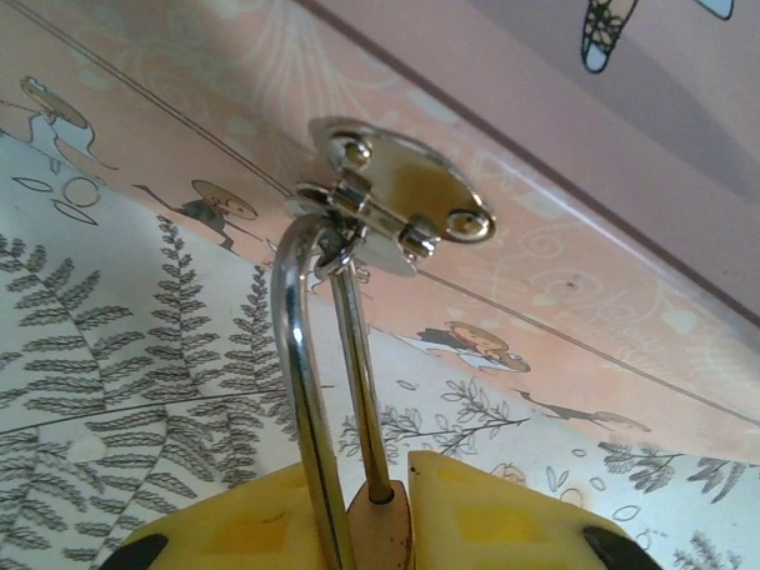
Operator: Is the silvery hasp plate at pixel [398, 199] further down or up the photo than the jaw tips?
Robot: up
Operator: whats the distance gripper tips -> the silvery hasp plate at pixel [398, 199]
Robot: 2.3 inches
